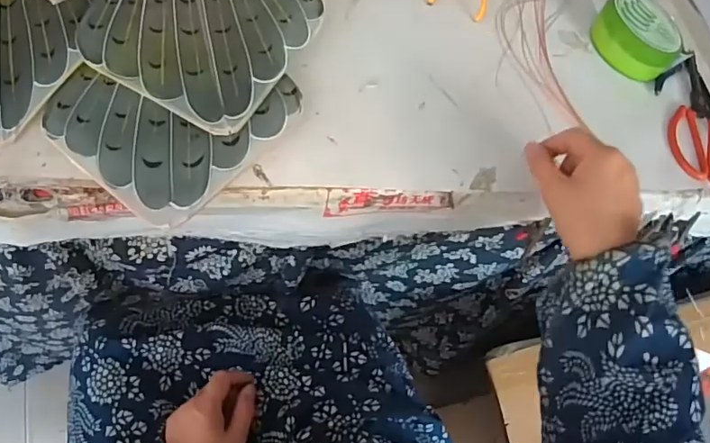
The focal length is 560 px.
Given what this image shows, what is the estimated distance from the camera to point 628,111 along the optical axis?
54.7 cm

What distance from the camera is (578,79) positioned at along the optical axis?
54.5 cm

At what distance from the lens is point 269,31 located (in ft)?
1.436

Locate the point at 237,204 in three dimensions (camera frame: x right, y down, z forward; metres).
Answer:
(-0.088, -0.013, 0.415)

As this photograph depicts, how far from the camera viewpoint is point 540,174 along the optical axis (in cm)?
40.1

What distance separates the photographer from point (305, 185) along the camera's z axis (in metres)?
0.423

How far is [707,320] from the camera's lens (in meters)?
0.752

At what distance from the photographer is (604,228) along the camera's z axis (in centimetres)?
35.6

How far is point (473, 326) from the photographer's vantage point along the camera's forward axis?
87.3 cm

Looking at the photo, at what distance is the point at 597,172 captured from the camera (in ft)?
1.223
